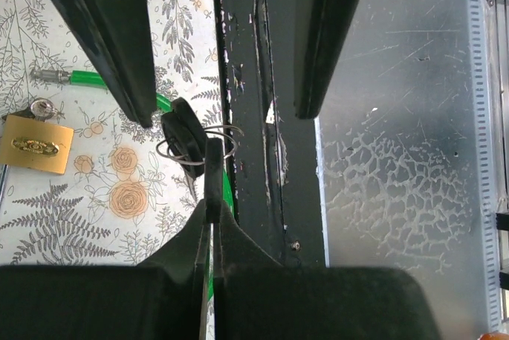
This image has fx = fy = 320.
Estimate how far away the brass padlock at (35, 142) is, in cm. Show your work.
Real span ≈ 4.3 cm
Opposite edges: (30, 167), (40, 121)
Apparent span = √((40 - 30)² + (167 - 121)²) = 47 px
Depth = focal length × real span / apparent span = 320 × 4.3 / 47 = 29.3 cm
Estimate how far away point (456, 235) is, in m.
0.526
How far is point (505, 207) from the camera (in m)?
0.572
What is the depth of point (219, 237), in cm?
9.7
